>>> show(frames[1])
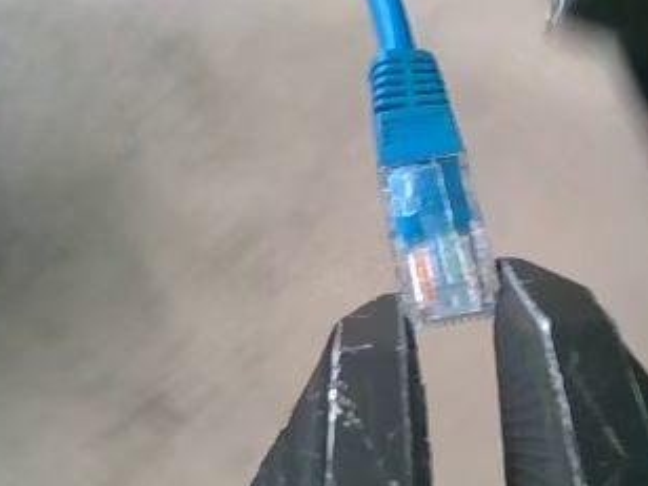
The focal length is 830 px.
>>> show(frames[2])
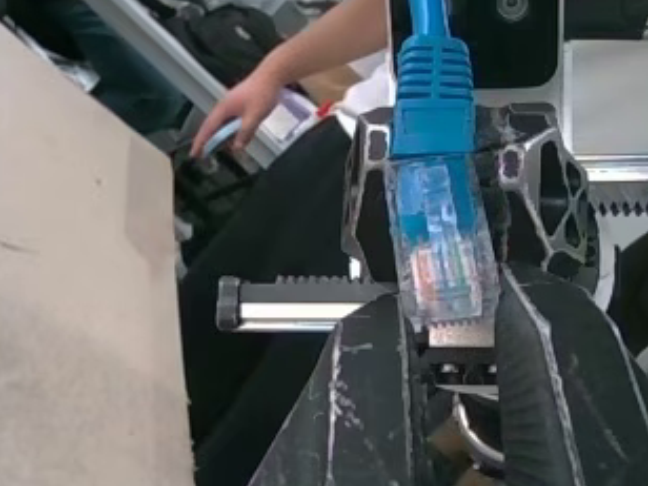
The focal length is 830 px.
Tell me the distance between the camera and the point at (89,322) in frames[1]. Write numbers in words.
six inches
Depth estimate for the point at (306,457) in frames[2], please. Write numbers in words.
three inches
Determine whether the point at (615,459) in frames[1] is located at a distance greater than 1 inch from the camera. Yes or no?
yes
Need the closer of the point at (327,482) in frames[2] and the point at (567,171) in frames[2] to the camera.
the point at (327,482) in frames[2]
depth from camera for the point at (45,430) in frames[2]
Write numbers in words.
thirteen inches
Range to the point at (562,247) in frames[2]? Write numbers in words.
five inches
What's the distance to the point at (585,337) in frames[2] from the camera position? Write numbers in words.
three inches
